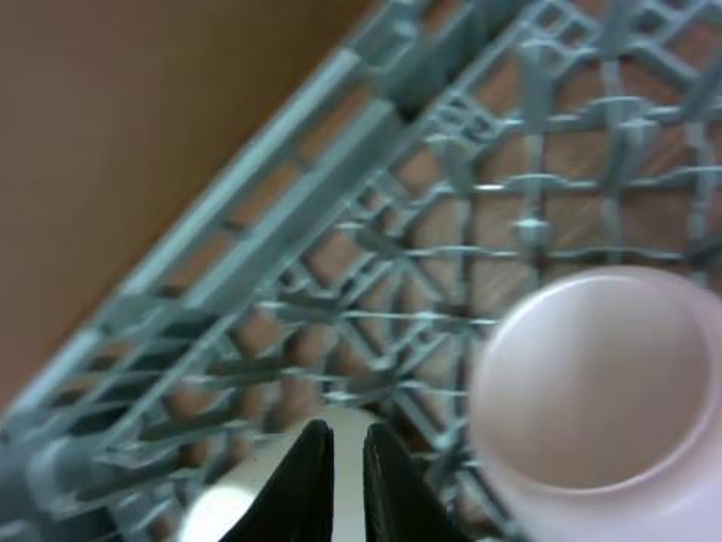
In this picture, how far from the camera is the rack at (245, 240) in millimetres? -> Around 267 millimeters.
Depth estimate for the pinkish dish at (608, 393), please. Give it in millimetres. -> Around 169 millimeters.
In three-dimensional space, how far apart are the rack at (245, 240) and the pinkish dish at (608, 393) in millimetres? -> Around 187 millimeters.
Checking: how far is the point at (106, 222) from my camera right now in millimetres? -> Around 287 millimeters.
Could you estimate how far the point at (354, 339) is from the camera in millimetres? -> Around 286 millimeters.
